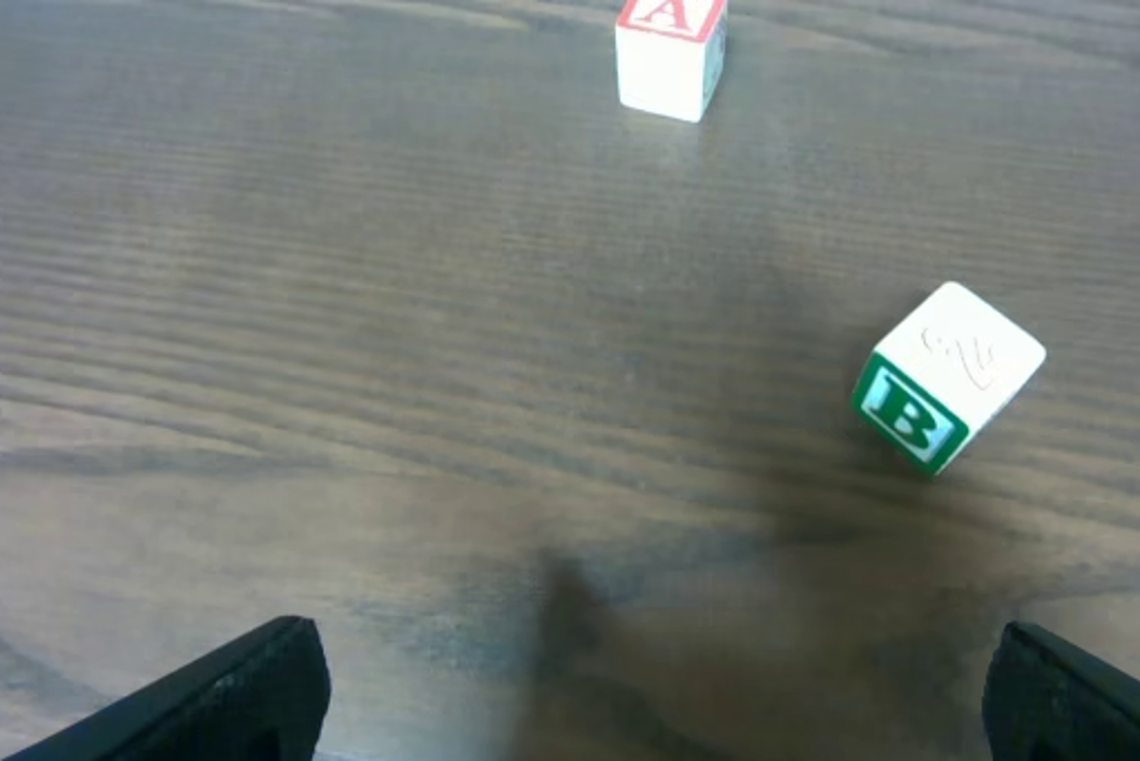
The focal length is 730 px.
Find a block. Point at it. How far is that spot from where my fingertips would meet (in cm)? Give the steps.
Where the fingertips would meet: pixel (642, 659), depth ≈ 9.5 cm
Block: pixel (960, 358), depth ≈ 17.2 cm
Forward = object depth − fingertip depth = 17.2 − 9.5 = 7.7 cm
Right of the fingertips ≈ 7.5 cm
Down from the fingertips ≈ -4.4 cm
Straight-line distance = √(forward² + right² + down²) = √(7.7² + 7.5² + (-4.4)²) = 11.6 cm
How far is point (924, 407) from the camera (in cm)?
17.3
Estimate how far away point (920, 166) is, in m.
0.239
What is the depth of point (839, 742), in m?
0.163
